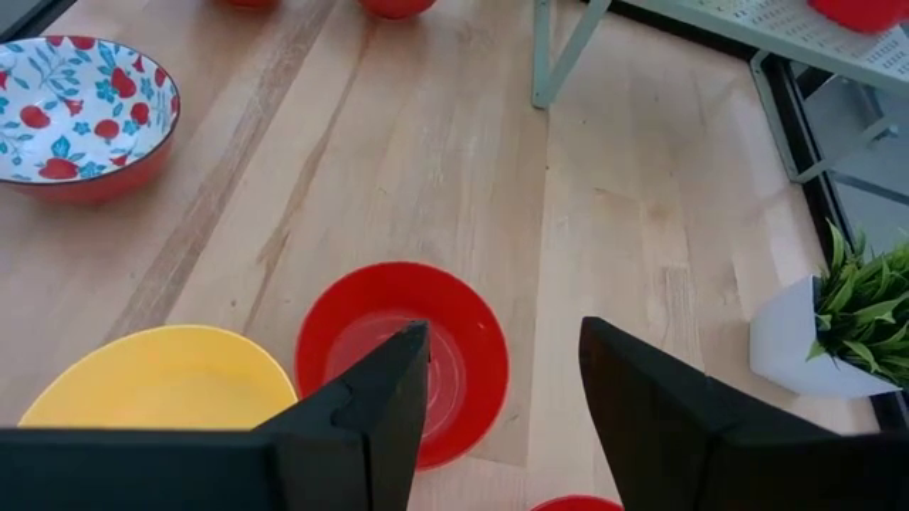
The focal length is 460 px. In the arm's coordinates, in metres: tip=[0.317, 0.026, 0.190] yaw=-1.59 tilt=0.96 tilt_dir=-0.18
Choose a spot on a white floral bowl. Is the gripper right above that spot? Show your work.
White floral bowl: pixel (90, 98)
Where the gripper would land: (399, 466)
Error right in the image ≈ -0.233 m
Error up in the image ≈ 0.216 m
Image right, in the arm's axes = (cos(yaw), sin(yaw)) = (cos(-1.59), sin(-1.59)) = (-0.019, -1.000)
Image up, in the arm's axes = (-sin(yaw), cos(yaw)) = (1.000, -0.019)
Move = error right * image right + error up * image up = -0.233 * (-0.019, -1.000) + 0.216 * (1.000, -0.019) = (0.220, 0.229) m
Goal = tip + move = (0.317, 0.026) + (0.220, 0.229) = (0.537, 0.255) m
Distance to move = sqrt(0.220^2 + 0.229^2) = 0.318 m
Lined up (within 0.02 m)? 0.318 >= 0.02, so no
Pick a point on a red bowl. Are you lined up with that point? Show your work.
Red bowl: pixel (392, 293)
Where the gripper would land: (399, 466)
Error right in the image ≈ -0.015 m
Error up in the image ≈ 0.098 m
Image right, in the arm's axes = (cos(yaw), sin(yaw)) = (cos(-1.59), sin(-1.59)) = (-0.019, -1.000)
Image up, in the arm's axes = (-sin(yaw), cos(yaw)) = (1.000, -0.019)
Move = error right * image right + error up * image up = -0.015 * (-0.019, -1.000) + 0.098 * (1.000, -0.019) = (0.098, 0.013) m
Goal = tip + move = (0.317, 0.026) + (0.098, 0.013) = (0.415, 0.039) m
Distance to move = sqrt(0.098^2 + 0.013^2) = 0.099 m
Lined up (within 0.02 m)? 0.099 >= 0.02, so no
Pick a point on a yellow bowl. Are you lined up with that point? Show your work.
Yellow bowl: pixel (188, 376)
Where the gripper would land: (399, 466)
Error right in the image ≈ -0.122 m
Error up in the image ≈ 0.038 m
Image right, in the arm's axes = (cos(yaw), sin(yaw)) = (cos(-1.59), sin(-1.59)) = (-0.019, -1.000)
Image up, in the arm's axes = (-sin(yaw), cos(yaw)) = (1.000, -0.019)
Move = error right * image right + error up * image up = -0.122 * (-0.019, -1.000) + 0.038 * (1.000, -0.019) = (0.040, 0.121) m
Goal = tip + move = (0.317, 0.026) + (0.040, 0.121) = (0.357, 0.147) m
Distance to move = sqrt(0.040^2 + 0.121^2) = 0.127 m
Lined up (within 0.02 m)? 0.127 >= 0.02, so no
